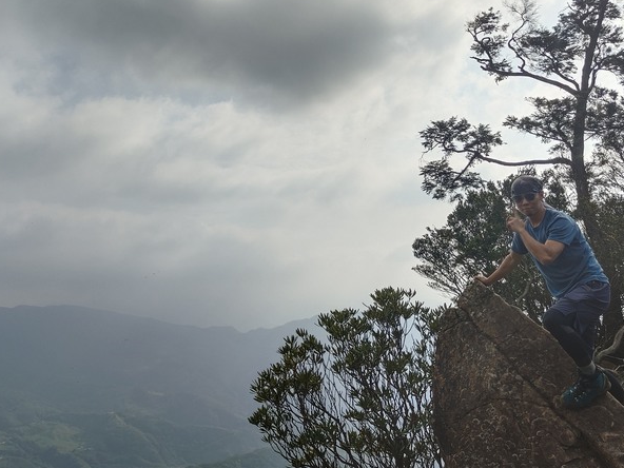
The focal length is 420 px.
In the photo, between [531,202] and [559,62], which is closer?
[531,202]

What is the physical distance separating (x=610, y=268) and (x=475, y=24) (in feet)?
38.6

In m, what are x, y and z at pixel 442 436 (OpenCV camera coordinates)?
(1.56, 2.42, 5.11)

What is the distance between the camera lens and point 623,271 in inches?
515

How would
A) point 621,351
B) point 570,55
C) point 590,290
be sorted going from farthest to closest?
point 570,55 > point 621,351 > point 590,290

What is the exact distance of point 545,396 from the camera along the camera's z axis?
180 inches

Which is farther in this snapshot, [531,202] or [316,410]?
[316,410]

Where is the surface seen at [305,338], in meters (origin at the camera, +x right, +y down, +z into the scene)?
(-0.11, 1.77, 7.20)

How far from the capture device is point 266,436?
6.38 meters

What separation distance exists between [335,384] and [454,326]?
228 centimetres

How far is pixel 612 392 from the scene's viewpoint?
15.0 feet

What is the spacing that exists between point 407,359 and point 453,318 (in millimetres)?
1259

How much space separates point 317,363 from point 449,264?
38.9 ft

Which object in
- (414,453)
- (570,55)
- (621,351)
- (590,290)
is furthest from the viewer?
(570,55)

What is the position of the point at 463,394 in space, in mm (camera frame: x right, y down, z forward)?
(1821, 1927, 5115)

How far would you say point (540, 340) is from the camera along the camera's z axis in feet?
16.4

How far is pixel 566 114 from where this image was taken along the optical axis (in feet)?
55.6

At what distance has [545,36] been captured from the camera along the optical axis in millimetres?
18005

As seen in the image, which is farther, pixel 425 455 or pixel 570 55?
pixel 570 55

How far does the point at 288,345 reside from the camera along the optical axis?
264 inches

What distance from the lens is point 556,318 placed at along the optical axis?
431 centimetres

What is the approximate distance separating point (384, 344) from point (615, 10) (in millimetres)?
19348

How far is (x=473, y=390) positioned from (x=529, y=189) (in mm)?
2427
